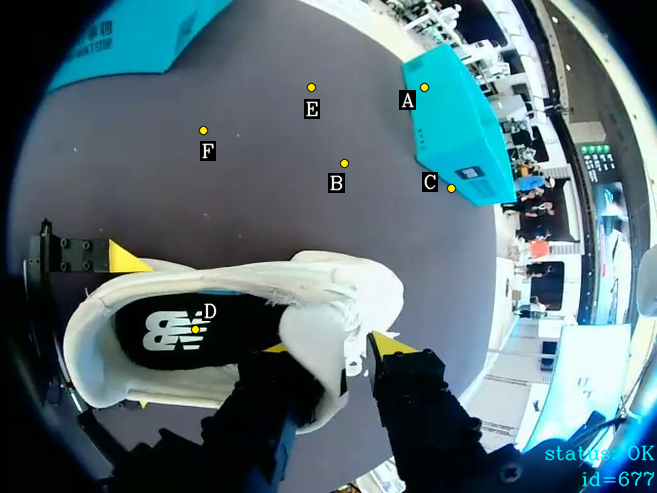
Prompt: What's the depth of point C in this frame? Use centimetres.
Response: 45.0 cm

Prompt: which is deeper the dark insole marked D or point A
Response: point A

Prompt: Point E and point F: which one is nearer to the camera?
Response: point F

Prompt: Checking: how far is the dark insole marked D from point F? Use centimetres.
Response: 17.4 cm

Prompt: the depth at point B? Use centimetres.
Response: 25.2 cm

